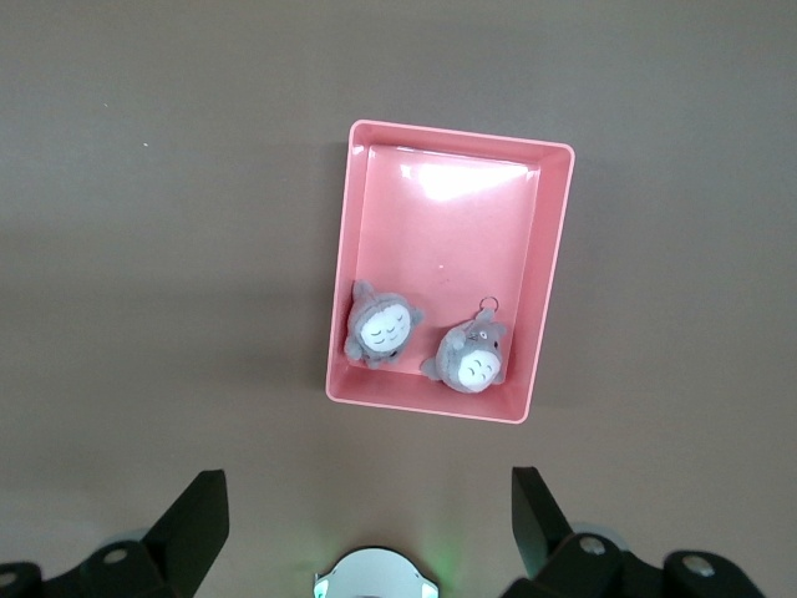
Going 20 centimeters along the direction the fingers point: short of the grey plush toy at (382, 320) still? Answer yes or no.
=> Yes.
